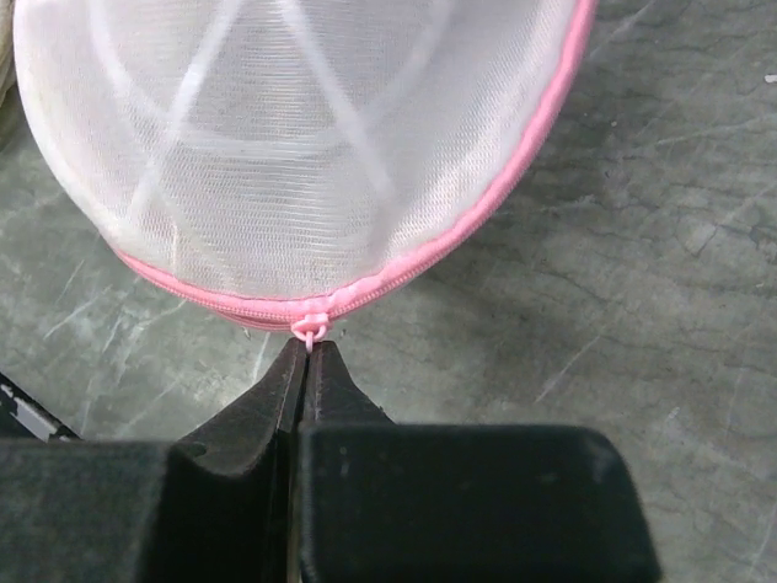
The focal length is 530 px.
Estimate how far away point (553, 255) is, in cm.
19.3
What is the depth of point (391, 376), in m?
0.21
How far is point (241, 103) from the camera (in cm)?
12.8
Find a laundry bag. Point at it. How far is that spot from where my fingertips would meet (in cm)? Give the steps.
Where the fingertips would meet: pixel (313, 352), depth ≈ 14.9 cm
Laundry bag: pixel (290, 137), depth ≈ 12.8 cm
Ahead = object depth - fingertip depth = 12.8 - 14.9 = -2.1 cm
Right of the fingertips ≈ -0.5 cm
Down from the fingertips ≈ -5.4 cm
Straight-line distance = sqrt(ahead^2 + right^2 + down^2) = sqrt((-2.1)^2 + (-0.5)^2 + (-5.4)^2) = 5.8 cm
